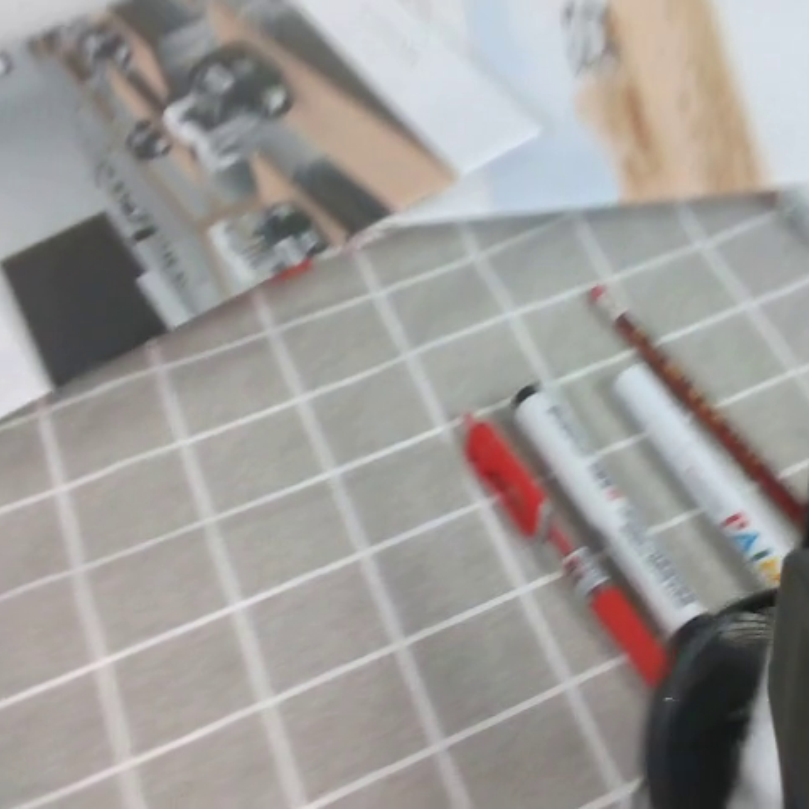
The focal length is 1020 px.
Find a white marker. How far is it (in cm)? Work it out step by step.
Position in the image: (715, 489)
Endpoints: (686, 488), (720, 462)
Apparent size = sqrt((720 - 686)**2 + (488 - 462)**2) = 43 px
Physical size ~ 1.6 cm
Distance = focal length * physical size / apparent size = 1020 * 1.6 / 43 = 38.0 cm
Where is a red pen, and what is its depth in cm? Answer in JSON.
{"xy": [491, 455], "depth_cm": 39.8}
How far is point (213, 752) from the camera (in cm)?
34.4
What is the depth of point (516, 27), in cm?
52.5
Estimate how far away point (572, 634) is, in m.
0.367
